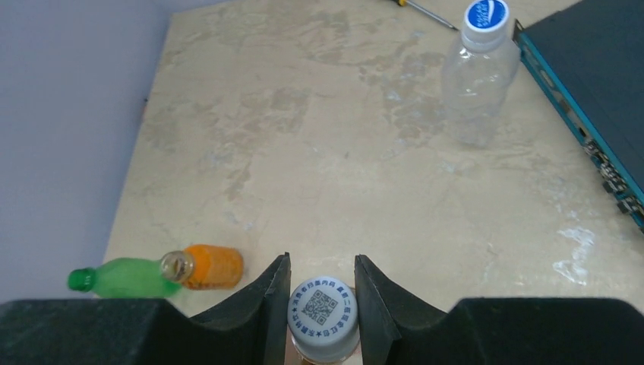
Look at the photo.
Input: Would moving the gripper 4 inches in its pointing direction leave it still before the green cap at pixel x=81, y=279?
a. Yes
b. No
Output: a
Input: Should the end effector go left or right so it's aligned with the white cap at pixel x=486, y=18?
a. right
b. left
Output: a
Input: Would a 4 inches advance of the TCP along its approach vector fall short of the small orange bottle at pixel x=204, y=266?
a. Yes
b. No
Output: a
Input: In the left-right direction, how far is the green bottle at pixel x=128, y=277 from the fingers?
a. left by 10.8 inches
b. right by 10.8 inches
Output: a
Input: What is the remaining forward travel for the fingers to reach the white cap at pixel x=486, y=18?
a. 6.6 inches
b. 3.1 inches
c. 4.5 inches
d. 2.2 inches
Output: a
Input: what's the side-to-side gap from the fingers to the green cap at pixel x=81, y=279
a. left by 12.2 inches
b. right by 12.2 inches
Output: a
